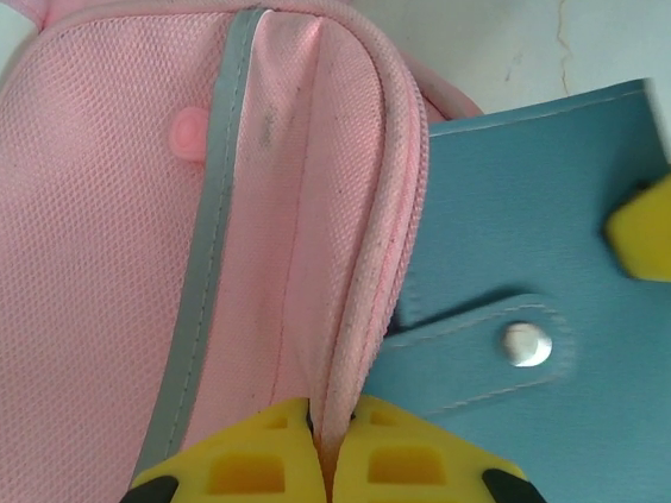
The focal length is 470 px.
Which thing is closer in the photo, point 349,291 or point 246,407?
point 349,291

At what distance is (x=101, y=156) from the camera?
0.13 m

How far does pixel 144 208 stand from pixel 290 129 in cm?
5.1

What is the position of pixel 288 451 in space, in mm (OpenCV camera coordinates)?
(-7, 30, 70)

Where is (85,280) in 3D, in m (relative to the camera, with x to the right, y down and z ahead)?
(-0.072, 0.008, 0.132)

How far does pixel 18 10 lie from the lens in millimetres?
144

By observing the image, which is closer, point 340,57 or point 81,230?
point 340,57

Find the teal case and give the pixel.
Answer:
[537, 263]

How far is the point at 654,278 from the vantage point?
0.345ft

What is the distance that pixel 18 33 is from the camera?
143mm

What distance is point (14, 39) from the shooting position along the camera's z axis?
0.14 m

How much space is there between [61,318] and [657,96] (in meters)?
0.33

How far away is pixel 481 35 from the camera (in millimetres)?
273

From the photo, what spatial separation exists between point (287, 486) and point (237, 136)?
9.0 centimetres

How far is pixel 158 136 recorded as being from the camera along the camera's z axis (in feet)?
0.44

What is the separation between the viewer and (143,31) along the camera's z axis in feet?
0.43

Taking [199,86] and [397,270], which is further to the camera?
[199,86]

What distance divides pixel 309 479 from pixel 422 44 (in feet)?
0.85
